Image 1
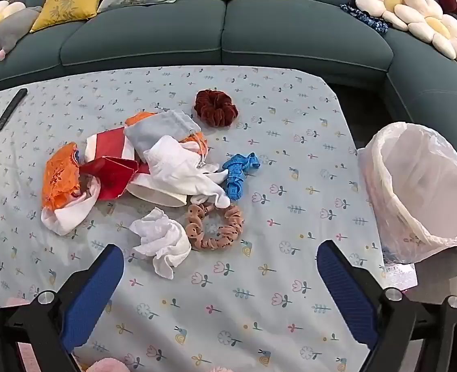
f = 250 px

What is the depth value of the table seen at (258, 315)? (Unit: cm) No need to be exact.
Roughly 26 cm.

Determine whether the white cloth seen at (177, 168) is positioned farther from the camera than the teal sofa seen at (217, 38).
No.

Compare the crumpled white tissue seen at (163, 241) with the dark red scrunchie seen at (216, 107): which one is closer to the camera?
The crumpled white tissue.

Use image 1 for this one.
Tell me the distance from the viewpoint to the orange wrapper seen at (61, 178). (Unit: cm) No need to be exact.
Roughly 29 cm.

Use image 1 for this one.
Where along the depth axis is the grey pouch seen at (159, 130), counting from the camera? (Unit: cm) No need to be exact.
Roughly 34 cm.

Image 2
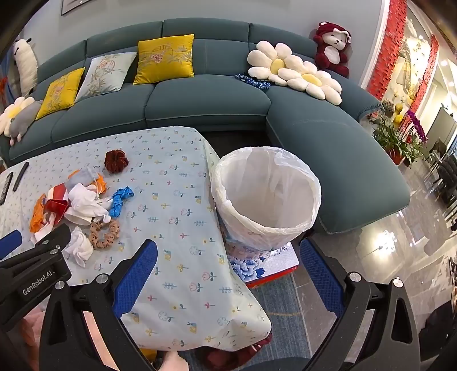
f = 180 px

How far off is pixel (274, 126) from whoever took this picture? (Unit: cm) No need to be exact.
Roughly 86 cm.

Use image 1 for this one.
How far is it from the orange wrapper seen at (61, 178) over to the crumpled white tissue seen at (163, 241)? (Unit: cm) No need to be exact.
Roughly 17 cm.

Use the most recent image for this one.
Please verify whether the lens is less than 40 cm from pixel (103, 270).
Yes.

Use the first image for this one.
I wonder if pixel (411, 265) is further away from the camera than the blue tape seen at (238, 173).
Yes.

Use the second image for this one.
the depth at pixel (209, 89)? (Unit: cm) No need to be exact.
Roughly 88 cm.

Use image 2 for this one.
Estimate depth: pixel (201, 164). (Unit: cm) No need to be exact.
Roughly 44 cm.

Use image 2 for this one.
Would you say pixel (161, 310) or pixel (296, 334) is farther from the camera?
Pixel (296, 334).

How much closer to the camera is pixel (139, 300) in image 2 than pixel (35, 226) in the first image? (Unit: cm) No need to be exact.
7 cm.

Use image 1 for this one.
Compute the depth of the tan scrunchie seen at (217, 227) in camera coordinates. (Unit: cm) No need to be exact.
Roughly 32 cm.

